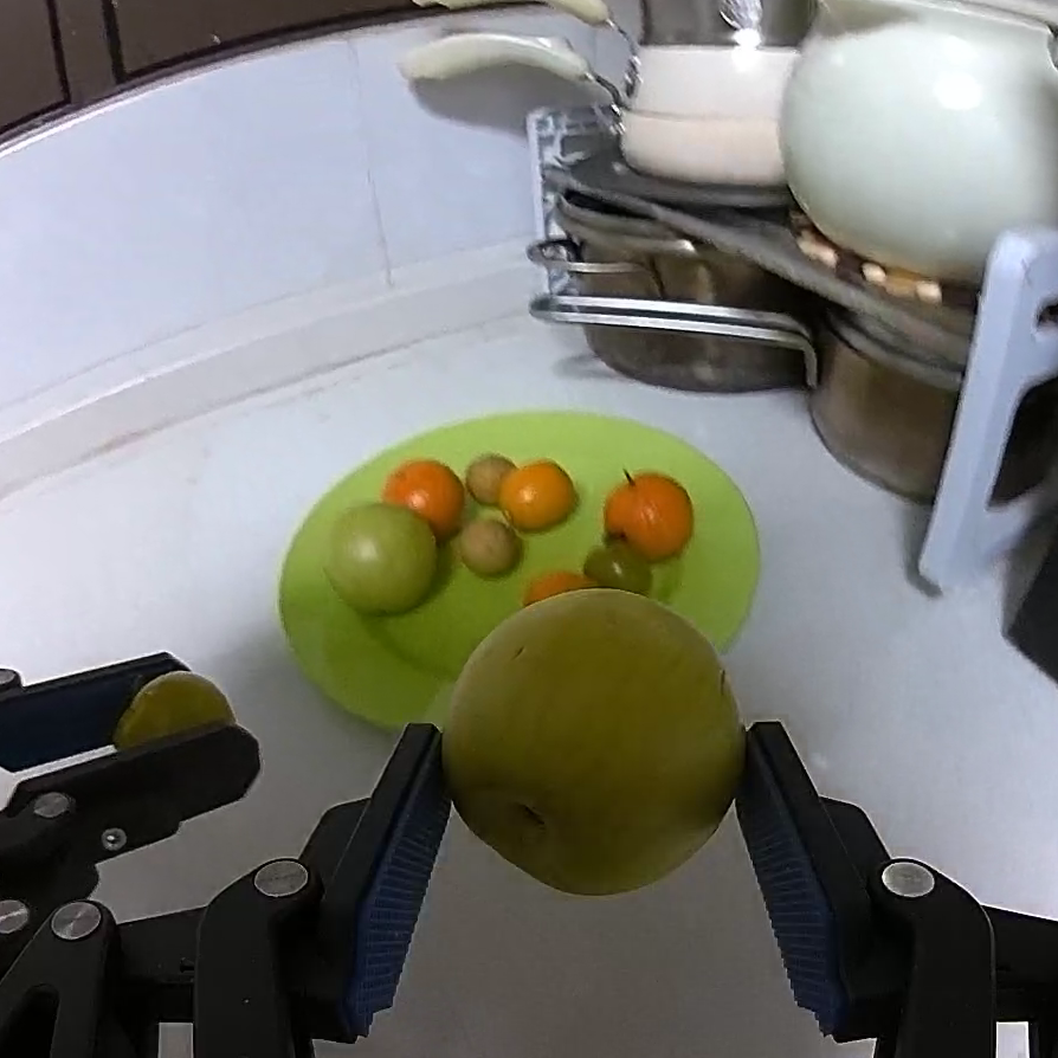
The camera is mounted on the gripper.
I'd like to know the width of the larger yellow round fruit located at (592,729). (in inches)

1.8 inches, roughly.

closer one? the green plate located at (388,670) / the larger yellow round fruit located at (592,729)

The larger yellow round fruit, by the look of it.

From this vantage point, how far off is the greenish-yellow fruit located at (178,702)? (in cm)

I'd estimate 13.4 centimetres.

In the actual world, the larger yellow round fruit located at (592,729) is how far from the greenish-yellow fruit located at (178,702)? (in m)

0.095 metres

